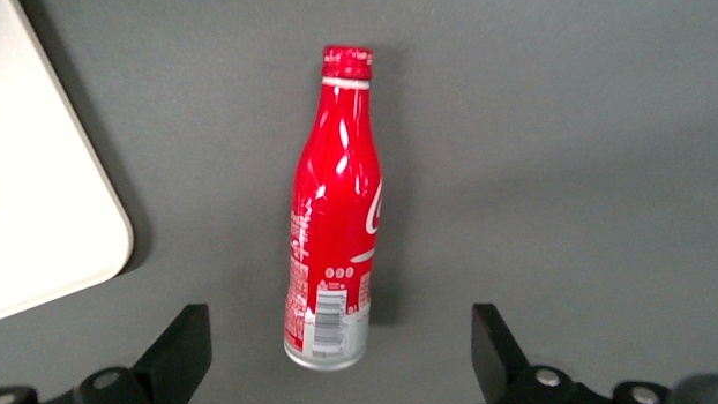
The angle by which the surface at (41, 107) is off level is 1 degree.
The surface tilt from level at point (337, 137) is 15 degrees.
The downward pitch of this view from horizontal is 74 degrees.
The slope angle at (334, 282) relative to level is 14 degrees.
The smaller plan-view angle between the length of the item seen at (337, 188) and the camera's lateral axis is 86 degrees.
